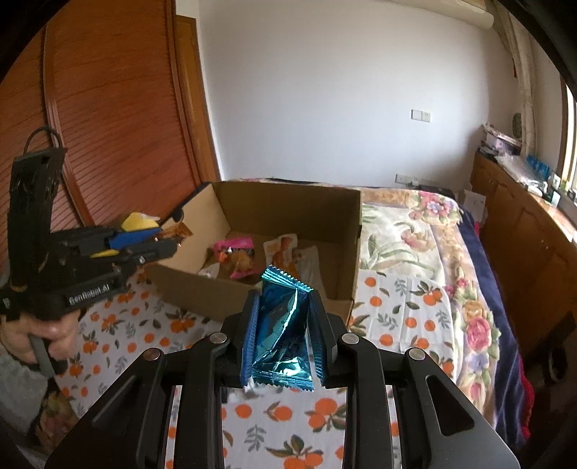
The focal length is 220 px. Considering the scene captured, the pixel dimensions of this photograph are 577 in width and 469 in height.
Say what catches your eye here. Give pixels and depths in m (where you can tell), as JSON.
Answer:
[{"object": "teal foil snack packet", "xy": [283, 332], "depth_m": 0.099}, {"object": "orange-fruit print cloth", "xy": [396, 310], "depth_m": 0.304}, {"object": "floral blanket", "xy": [432, 231], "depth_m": 0.842}, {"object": "open cardboard box", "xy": [346, 223]}, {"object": "wooden door", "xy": [119, 119], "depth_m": 0.621}]

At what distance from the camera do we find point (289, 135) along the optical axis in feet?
6.09

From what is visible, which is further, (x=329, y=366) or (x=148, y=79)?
(x=148, y=79)

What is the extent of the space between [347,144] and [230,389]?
192.4 centimetres

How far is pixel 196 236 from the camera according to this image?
0.40 m

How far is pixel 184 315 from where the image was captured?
33.2cm

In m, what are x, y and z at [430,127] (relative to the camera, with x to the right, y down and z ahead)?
(1.223, -0.919, 1.366)

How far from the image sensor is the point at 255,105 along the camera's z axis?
1.76 m

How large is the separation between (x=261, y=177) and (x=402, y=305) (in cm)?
209.8

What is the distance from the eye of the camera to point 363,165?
1811mm

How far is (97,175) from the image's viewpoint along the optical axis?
1.962ft

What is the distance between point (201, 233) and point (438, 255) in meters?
0.83

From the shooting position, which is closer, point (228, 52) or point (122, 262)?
point (122, 262)

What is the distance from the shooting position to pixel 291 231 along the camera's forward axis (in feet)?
1.49

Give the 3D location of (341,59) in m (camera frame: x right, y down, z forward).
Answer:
(0.465, -1.418, 1.286)

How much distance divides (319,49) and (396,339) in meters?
1.95

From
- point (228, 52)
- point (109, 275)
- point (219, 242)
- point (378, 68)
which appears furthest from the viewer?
point (228, 52)

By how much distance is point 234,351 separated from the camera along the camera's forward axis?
0.240ft
